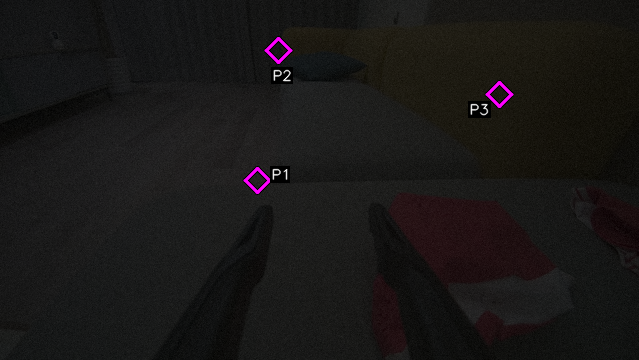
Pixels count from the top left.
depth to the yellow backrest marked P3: 0.64 m
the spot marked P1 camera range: 1.16 m
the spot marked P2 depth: 3.29 m
